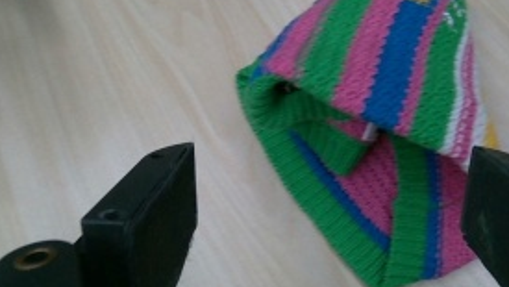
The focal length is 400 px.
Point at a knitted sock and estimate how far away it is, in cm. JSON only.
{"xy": [363, 106], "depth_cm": 15.9}
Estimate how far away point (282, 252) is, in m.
0.207
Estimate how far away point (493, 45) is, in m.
0.231
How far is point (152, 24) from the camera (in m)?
0.268
